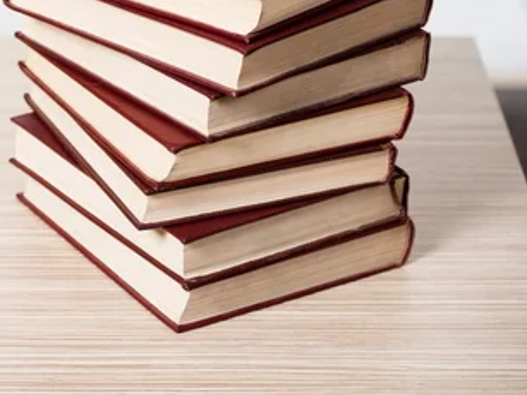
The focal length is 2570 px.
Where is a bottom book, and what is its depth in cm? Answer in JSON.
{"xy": [232, 287], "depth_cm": 175.1}
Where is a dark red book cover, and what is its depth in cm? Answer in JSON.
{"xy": [239, 40], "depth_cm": 169.5}
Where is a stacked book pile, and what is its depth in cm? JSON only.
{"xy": [210, 19], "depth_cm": 171.6}
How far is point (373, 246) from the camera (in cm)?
181.5
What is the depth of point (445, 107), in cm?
206.6
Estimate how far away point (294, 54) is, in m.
1.737
